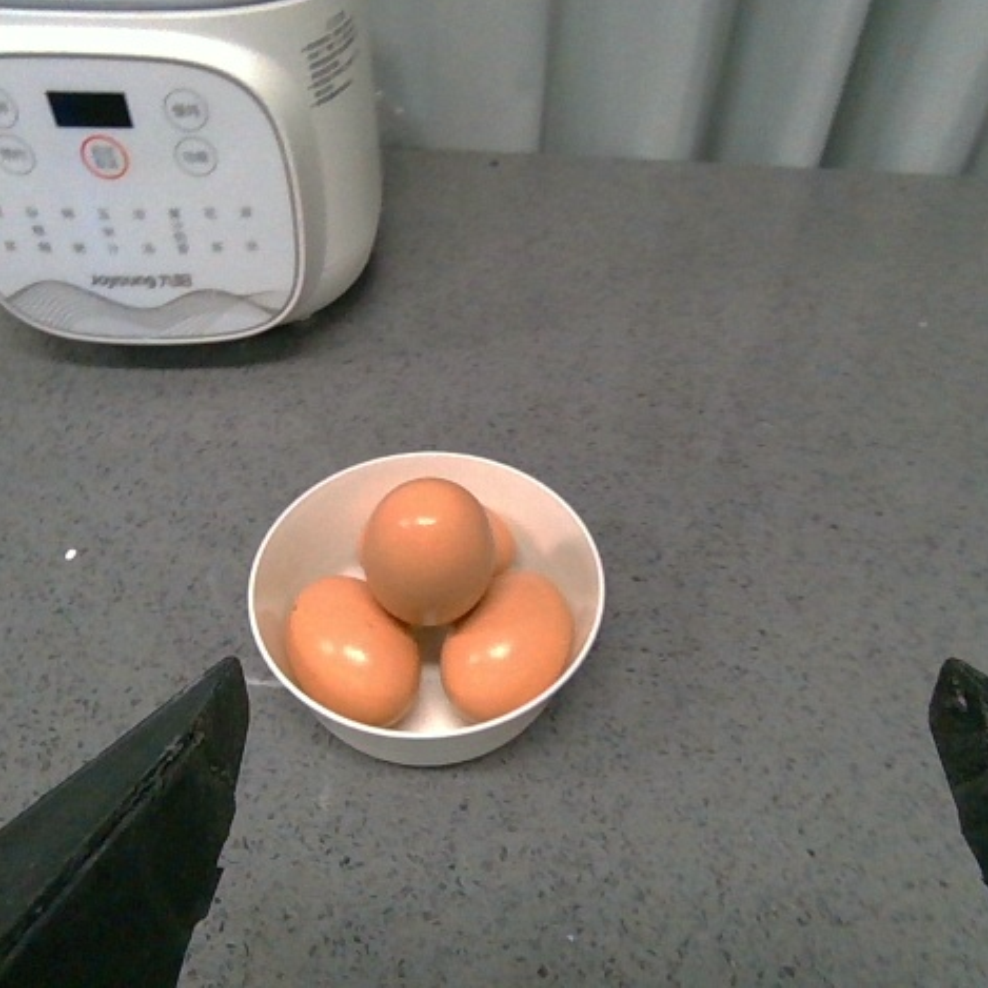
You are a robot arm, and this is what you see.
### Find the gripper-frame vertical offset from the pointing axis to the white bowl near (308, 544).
100 millimetres down

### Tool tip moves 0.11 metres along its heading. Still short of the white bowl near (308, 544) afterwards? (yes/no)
yes

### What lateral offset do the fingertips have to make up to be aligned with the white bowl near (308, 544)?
80 millimetres to the left

